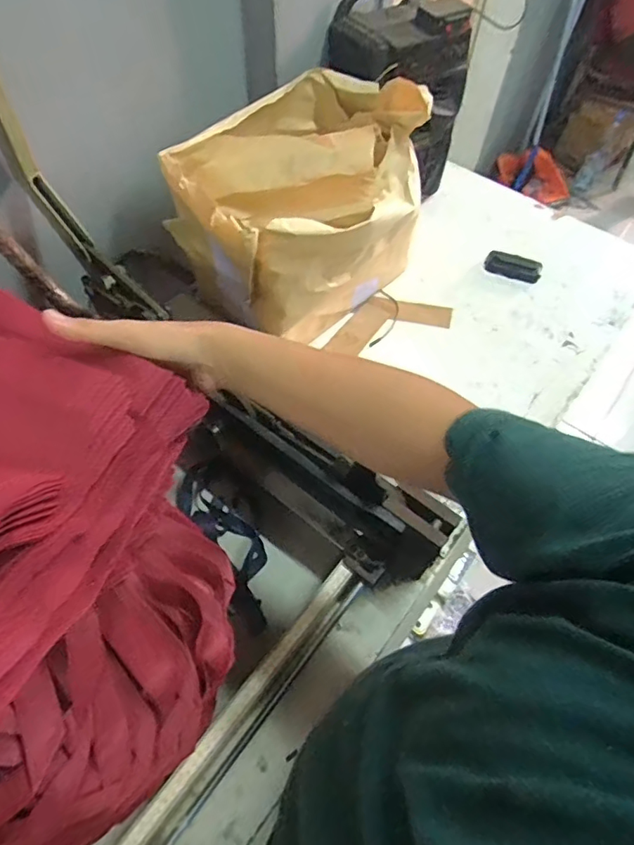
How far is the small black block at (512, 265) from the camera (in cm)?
104.2
